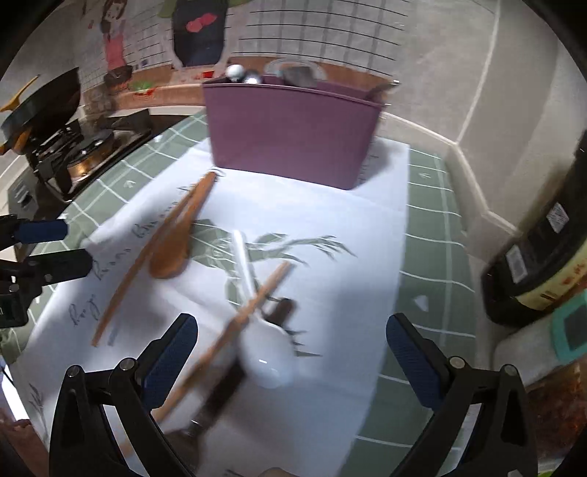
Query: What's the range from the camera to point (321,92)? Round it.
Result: About 6 in from the camera.
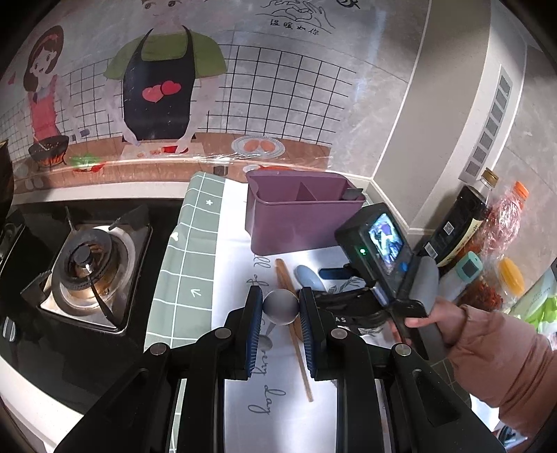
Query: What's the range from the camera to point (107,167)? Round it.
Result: About 15 in from the camera.
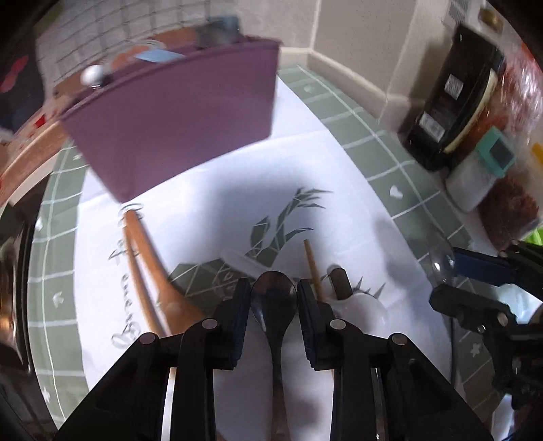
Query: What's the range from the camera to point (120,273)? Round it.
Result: About 5 in from the camera.
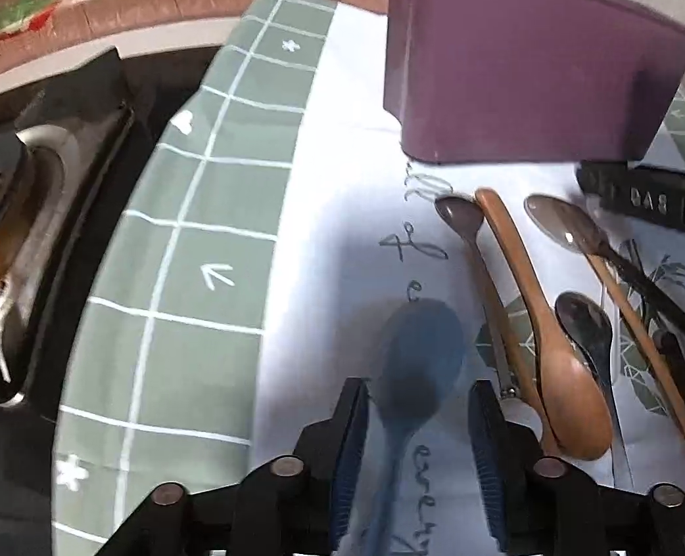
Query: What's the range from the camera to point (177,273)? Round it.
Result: About 7 in from the camera.
